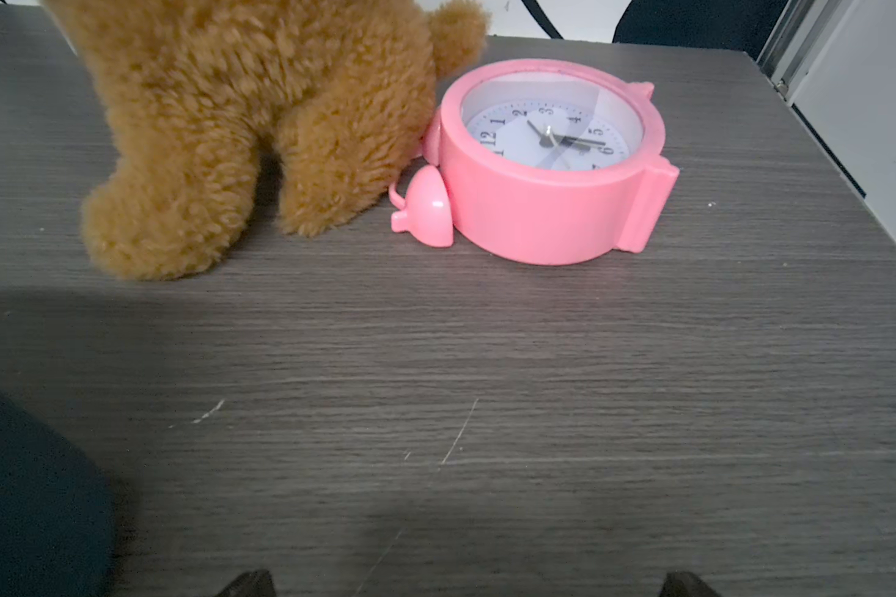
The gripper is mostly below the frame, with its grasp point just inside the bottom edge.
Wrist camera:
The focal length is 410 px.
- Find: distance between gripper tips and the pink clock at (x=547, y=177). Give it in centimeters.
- about 14.2 centimeters
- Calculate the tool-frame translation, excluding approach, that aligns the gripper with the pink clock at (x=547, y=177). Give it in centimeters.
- 2.7 centimeters right / 7.4 centimeters up
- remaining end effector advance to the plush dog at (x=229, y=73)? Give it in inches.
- about 4.6 inches
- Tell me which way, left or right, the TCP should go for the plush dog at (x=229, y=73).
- left
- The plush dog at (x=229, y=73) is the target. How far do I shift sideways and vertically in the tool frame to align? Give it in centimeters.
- 9.3 centimeters left / 10.8 centimeters up
